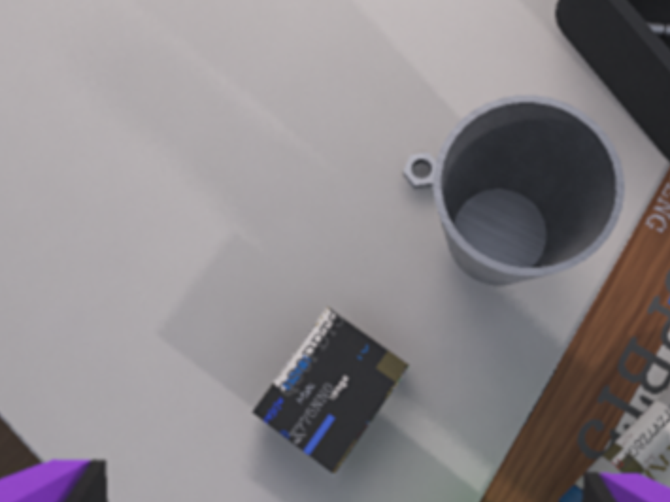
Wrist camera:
Question: What's the distance from my viewpoint to pixel <619, 238>?
Answer: 41.2 centimetres.

Question: Give an estimate of the distance between pixel <497, 450> and the nut at pixel <412, 163>.
Answer: 14.6 centimetres.

Question: How far apart, point to point, are the cup at pixel <527, 189> and pixel <155, 389>?
Answer: 21.0 centimetres.

